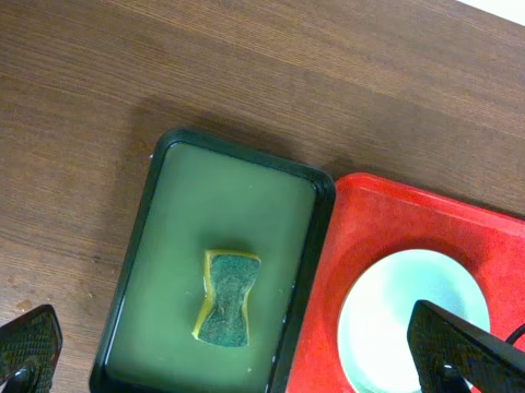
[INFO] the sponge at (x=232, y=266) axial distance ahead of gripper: 0.22 metres
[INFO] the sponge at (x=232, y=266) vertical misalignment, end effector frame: down by 0.15 metres
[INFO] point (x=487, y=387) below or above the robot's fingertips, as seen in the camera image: below
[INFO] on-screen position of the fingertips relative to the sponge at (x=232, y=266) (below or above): below
